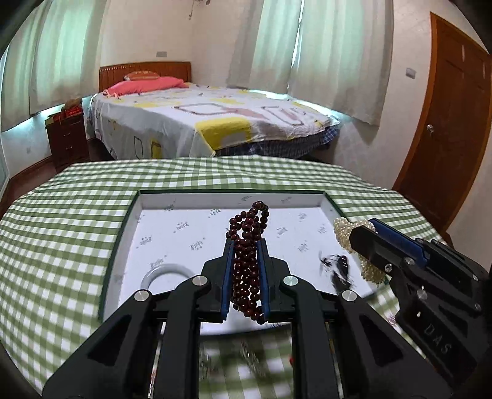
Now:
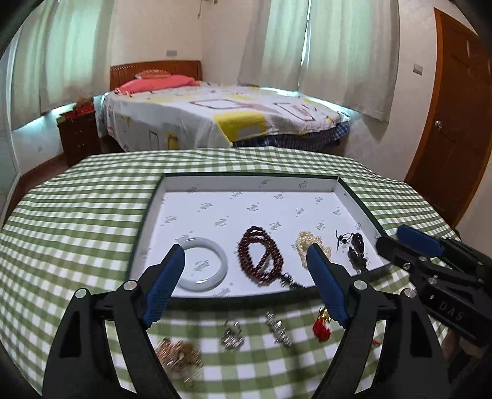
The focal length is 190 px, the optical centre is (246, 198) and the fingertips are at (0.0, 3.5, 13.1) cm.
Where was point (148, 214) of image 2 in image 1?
[123, 235]
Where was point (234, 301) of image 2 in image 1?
[206, 336]
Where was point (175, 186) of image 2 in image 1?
[151, 203]
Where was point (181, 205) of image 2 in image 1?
[157, 225]
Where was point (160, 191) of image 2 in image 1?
[135, 210]
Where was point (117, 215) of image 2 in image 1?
[94, 234]
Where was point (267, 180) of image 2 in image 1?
[247, 197]
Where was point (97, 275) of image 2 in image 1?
[76, 298]
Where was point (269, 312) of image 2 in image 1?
[243, 343]
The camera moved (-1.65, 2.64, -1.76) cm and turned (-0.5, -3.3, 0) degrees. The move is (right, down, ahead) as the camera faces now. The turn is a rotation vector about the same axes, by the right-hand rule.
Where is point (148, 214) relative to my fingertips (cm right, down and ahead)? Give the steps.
Same point in image 1: (123, 235)
Lens distortion: too large to triangulate
Depth ~ 22.1 cm
Right of the camera ~ -12.6 cm
Down from the camera ~ 2.1 cm
Offset = (right, down, depth) - fingertips = (-12.6, 2.1, 22.1) - (0.0, 3.5, 13.1) = (-12.6, -1.4, 9.0) cm
Between the fingers? no
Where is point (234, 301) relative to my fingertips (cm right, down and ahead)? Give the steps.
Same point in image 1: (206, 336)
Lens distortion: too large to triangulate
Depth ~ 14.7 cm
Right of the camera ~ -1.1 cm
Down from the camera ~ 9.0 cm
Offset = (right, down, depth) - fingertips = (-1.1, 9.0, 14.7) - (0.0, 3.5, 13.1) = (-1.1, 5.5, 1.6) cm
Between the fingers? no
